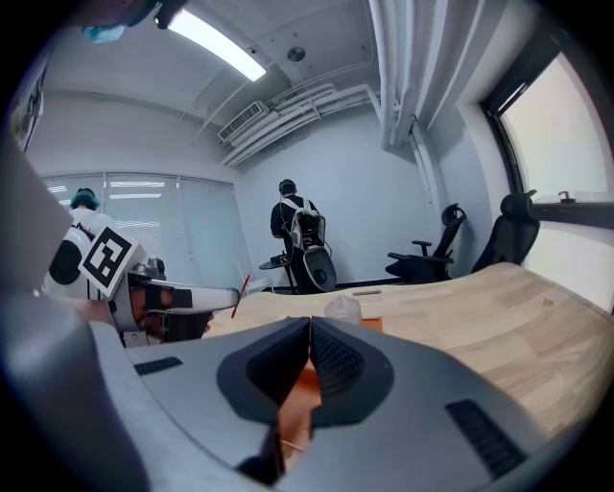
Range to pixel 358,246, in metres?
2.01
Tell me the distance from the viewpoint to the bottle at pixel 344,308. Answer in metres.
0.24
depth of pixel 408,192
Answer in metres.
1.64
